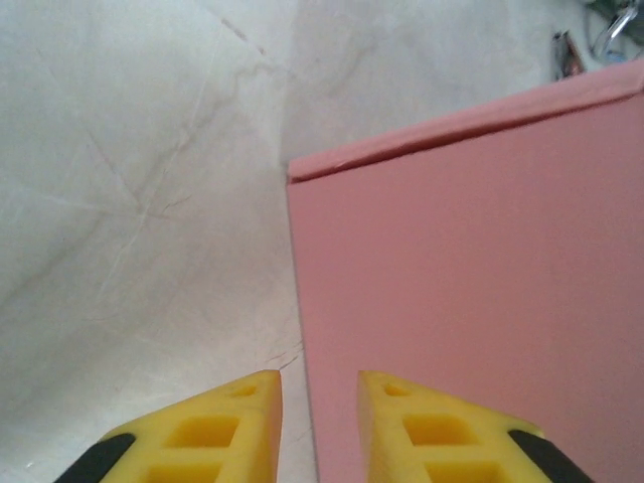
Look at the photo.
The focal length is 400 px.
> gripper axis vs the paper box seen at (473,302): inside 2.9 cm? Reply YES or NO.
NO
> How far forward along the gripper's pointing direction does the paper box seen at (473,302) sit relative to the gripper's fingertips? (in cm)
1.1 cm
